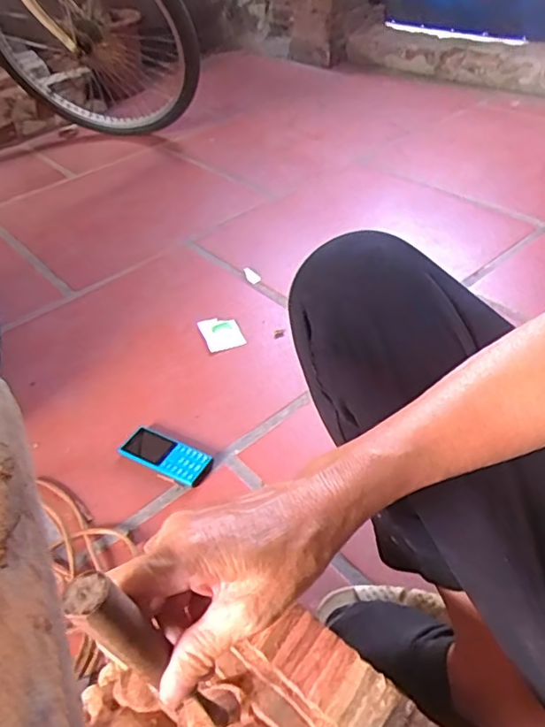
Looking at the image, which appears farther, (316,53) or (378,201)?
(316,53)

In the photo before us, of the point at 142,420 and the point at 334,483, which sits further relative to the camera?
the point at 142,420

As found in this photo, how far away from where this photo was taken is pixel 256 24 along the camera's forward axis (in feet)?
7.777

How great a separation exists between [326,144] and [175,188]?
429mm

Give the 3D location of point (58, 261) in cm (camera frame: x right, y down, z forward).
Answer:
(-43.6, -20.9, 116.3)

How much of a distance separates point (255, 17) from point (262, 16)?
32 millimetres

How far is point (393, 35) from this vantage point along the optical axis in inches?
82.85

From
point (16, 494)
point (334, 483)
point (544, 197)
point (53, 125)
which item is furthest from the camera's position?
point (53, 125)

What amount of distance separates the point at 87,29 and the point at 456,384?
1.389 m

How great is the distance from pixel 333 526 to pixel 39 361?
2.518ft

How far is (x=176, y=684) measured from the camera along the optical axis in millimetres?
274

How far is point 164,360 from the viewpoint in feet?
3.024

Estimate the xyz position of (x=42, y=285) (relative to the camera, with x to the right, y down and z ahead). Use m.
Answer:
(-0.443, -0.151, 1.098)

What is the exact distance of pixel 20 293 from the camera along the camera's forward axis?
105.9 cm

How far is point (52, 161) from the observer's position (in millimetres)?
1531

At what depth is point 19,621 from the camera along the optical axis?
16.7cm

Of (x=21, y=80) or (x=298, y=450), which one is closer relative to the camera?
(x=298, y=450)

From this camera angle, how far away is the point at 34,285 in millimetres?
1093

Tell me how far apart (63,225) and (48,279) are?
205 mm

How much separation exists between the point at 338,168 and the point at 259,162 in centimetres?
20.2

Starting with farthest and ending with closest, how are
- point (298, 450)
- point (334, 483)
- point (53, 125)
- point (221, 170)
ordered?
point (53, 125) > point (221, 170) > point (298, 450) > point (334, 483)

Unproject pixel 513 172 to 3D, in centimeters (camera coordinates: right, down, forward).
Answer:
(55.8, -44.2, 132.0)

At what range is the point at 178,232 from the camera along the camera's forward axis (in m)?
1.207
